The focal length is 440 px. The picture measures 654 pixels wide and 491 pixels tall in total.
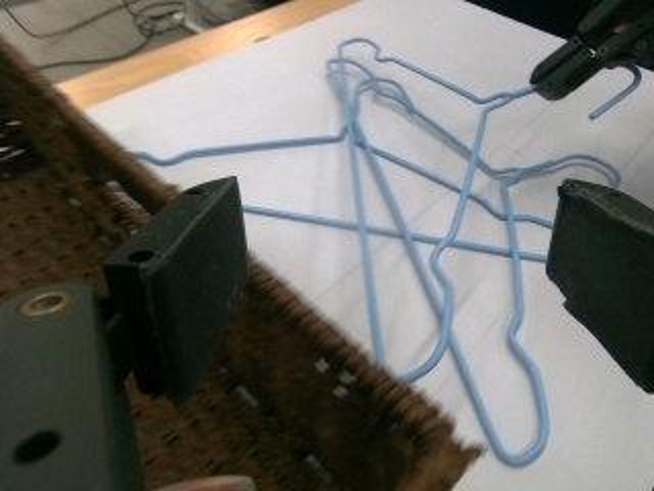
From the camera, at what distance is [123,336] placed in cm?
7.6

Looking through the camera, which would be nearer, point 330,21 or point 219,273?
point 219,273

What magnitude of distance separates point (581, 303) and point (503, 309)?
0.190m

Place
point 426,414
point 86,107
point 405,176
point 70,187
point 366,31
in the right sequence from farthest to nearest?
point 366,31
point 86,107
point 405,176
point 70,187
point 426,414

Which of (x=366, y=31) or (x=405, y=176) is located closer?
(x=405, y=176)

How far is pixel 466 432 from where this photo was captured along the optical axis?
225 millimetres

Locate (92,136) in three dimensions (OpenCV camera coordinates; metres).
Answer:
(-0.107, -0.050, 0.212)

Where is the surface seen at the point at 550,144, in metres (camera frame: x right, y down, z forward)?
(0.203, -0.092, 0.384)

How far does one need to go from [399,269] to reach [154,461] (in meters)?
0.175

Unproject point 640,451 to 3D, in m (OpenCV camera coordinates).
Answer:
(0.162, 0.106, 0.214)

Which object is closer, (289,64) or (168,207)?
(168,207)

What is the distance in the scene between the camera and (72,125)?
223mm

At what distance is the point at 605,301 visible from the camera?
0.084 m

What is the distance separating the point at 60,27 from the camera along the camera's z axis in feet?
6.356

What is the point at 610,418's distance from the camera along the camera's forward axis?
225mm

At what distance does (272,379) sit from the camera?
0.630 ft

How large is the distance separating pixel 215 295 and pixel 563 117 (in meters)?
0.426

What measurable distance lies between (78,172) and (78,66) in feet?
5.814

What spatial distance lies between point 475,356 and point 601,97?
34.9 cm

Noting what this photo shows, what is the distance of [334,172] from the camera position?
0.358m

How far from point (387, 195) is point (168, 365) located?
27.6 centimetres

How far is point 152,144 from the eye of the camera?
0.384m

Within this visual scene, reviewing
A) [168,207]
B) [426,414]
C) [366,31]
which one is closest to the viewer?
[168,207]
